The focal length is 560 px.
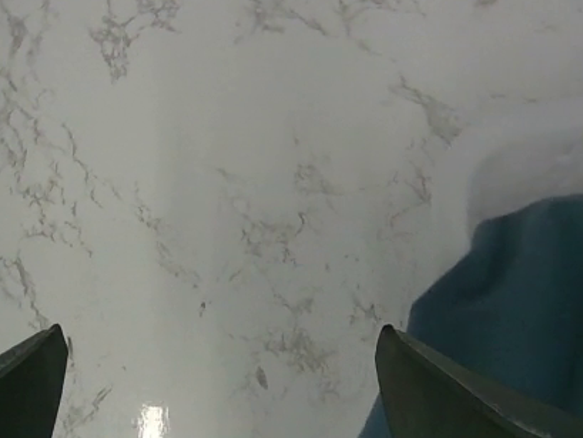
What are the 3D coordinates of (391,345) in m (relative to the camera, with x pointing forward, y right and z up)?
(0.140, 0.024, -0.032)

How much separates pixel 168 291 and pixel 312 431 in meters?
0.120

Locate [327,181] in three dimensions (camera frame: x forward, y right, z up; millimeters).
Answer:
(345, 21, 22)

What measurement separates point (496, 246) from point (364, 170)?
0.135 meters

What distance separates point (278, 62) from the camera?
1.206ft

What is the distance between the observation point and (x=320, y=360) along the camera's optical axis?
320 mm

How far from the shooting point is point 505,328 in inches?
7.88

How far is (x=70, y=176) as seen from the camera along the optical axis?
0.369m

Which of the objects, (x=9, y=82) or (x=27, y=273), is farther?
(x=9, y=82)

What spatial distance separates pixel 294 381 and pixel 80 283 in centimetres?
15.2

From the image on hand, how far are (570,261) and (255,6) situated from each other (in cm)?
25.9

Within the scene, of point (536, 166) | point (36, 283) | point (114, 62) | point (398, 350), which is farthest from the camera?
point (114, 62)

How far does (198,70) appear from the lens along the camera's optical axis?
1.228 feet

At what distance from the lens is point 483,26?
1.164 feet

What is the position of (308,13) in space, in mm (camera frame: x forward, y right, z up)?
(373, 10, 131)

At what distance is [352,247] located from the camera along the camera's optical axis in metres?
0.333

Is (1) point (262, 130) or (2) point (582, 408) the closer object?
(2) point (582, 408)

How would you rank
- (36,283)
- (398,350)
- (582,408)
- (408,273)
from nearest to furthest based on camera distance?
(398,350)
(582,408)
(408,273)
(36,283)

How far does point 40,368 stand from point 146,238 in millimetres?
234

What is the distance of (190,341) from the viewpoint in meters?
0.332

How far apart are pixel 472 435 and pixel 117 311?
0.942 feet

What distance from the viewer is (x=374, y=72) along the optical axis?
35.7 centimetres

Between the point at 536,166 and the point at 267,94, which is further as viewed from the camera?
the point at 267,94
